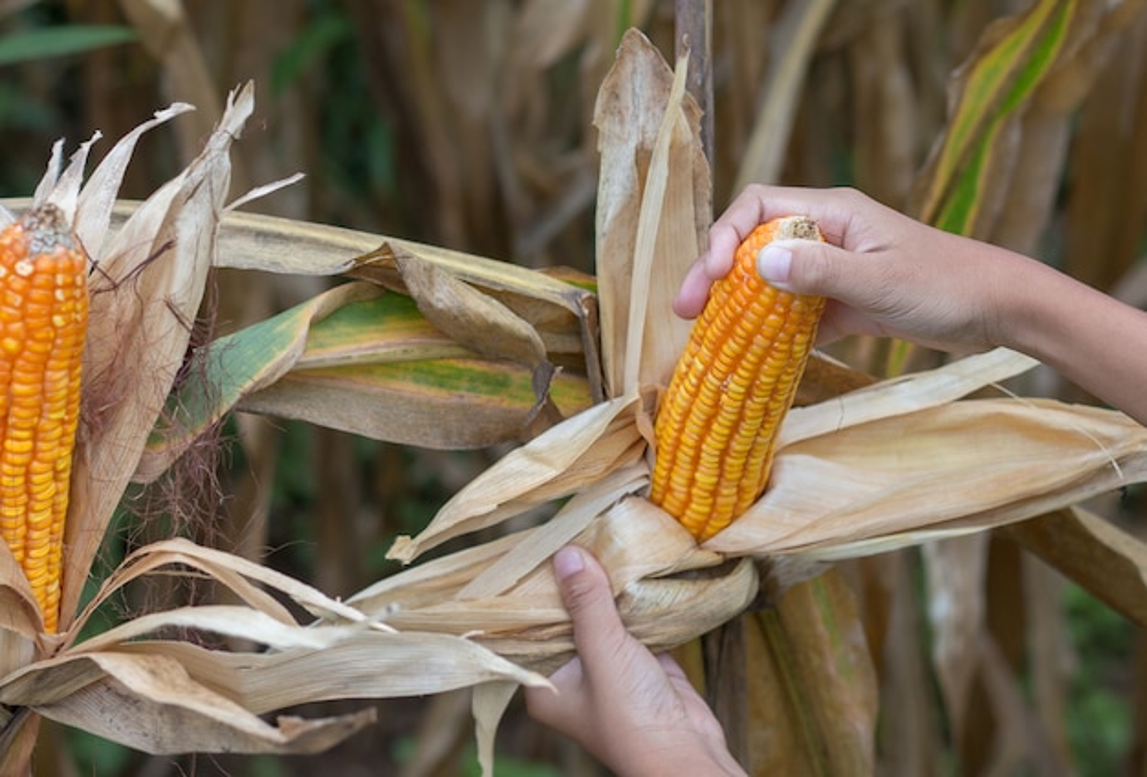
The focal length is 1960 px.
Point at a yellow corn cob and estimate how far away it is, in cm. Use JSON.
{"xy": [731, 389], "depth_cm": 86.8}
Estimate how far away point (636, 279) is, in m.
0.94
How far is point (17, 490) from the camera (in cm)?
81.5
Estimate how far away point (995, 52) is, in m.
1.10
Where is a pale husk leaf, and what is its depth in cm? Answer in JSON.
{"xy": [142, 332], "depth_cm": 87.6}
